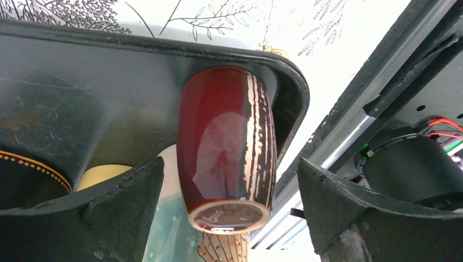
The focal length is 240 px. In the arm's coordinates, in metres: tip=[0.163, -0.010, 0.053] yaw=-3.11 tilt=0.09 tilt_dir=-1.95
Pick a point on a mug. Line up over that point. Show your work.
Mug: pixel (225, 133)
Where the gripper would land: (229, 163)
Offset right in the picture: about -0.002 m
Offset up in the picture: about 0.034 m
Picture right, in the arm's axes = (cos(yaw), sin(yaw)) = (cos(-3.11), sin(-3.11)) = (-1.000, -0.032)
Picture up, in the arm's axes = (-sin(yaw), cos(yaw)) = (0.032, -1.000)
Move = offset right * picture right + offset up * picture up = -0.002 * (-1.000, -0.032) + 0.034 * (0.032, -1.000) = (0.003, -0.034) m
Target = tip + move = (0.163, -0.010) + (0.003, -0.034) = (0.166, -0.044) m
Length of the move = sqrt(0.003^2 + (-0.034)^2) = 0.034 m
Lined up before moving (within 0.02 m)? 0.034 >= 0.02, so no
